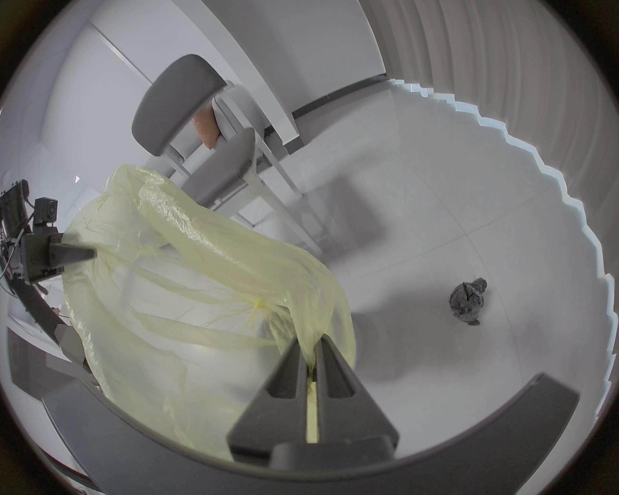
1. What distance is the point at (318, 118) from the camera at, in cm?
128.6
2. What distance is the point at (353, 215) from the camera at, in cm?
66.1
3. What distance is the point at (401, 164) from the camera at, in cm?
66.5
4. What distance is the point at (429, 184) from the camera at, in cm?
55.9
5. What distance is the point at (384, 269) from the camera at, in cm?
51.3
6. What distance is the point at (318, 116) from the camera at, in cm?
131.4
